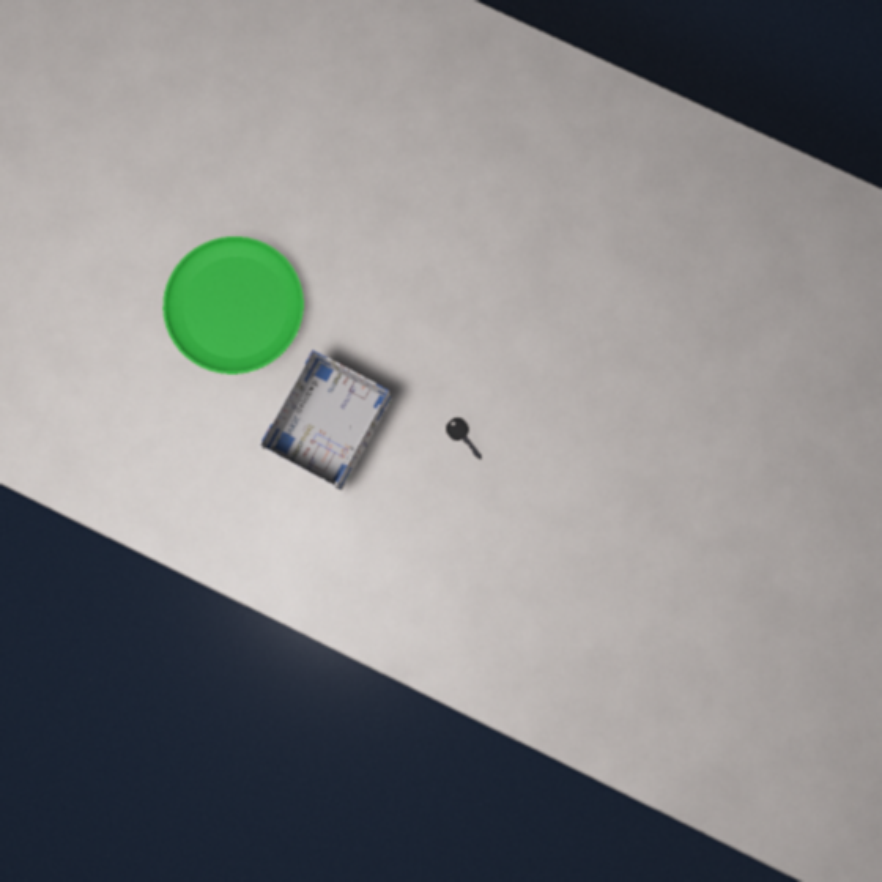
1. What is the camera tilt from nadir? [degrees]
6
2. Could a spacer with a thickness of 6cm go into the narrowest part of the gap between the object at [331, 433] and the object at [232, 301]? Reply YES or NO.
NO.
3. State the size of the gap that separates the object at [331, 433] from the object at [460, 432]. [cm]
7
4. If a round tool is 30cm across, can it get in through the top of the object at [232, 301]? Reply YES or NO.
NO.
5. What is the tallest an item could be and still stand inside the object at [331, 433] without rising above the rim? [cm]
7
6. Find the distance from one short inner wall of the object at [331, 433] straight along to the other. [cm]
11
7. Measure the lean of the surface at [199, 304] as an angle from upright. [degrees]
90
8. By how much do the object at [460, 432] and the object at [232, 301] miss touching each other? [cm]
20
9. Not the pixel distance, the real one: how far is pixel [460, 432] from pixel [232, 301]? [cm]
30
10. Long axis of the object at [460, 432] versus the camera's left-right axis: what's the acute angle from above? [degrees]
52
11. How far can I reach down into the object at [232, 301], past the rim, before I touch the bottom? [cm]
1
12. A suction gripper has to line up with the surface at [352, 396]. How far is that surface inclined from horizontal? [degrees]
0
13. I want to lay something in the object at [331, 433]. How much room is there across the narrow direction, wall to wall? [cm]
9
